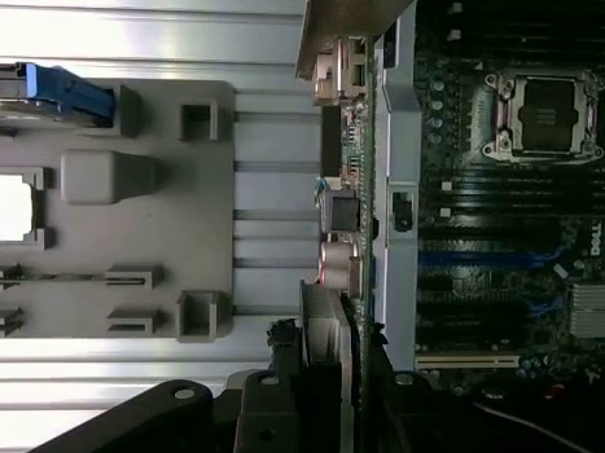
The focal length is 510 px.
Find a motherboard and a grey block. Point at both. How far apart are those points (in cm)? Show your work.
Motherboard: at (565, 111), depth ≈ 40.5 cm
Grey block: at (96, 176), depth ≈ 26.5 cm
Difference in the image plane ≈ 32.4 cm
Depth difference = 40.5 - 26.5 = 14.0 cm
Straight-line distance = sqrt(difference in the image plane^2 + depth difference^2) = sqrt(32.4^2 + 14.0^2) = 35.3 cm
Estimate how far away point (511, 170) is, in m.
0.41
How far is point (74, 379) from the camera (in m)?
0.41
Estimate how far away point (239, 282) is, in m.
0.42
